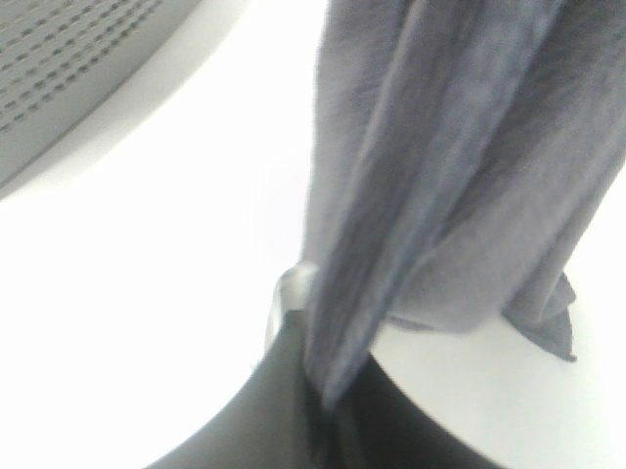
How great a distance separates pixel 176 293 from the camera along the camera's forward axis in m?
0.254

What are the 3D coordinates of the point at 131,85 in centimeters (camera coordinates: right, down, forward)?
(-12.1, -8.8, 32.8)

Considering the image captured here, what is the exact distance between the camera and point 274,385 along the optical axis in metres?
0.082

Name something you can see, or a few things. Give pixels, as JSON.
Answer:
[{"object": "towel", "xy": [440, 176]}]

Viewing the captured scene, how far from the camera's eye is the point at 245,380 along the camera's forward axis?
0.233 meters

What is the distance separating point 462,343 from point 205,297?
0.434 ft

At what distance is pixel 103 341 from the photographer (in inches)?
9.44

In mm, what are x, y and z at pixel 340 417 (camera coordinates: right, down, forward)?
(4, 30, 74)

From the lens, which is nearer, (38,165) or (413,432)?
(413,432)

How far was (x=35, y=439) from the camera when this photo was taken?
217 mm

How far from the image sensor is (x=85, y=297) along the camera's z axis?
0.251 m

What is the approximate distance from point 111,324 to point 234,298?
0.200ft

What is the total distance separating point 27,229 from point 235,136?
128mm

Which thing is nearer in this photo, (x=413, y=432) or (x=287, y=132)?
(x=413, y=432)

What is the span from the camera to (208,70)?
340 millimetres

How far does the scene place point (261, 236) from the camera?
274mm

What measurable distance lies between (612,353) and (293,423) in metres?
0.240

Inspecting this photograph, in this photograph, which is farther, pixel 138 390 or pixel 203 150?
pixel 203 150
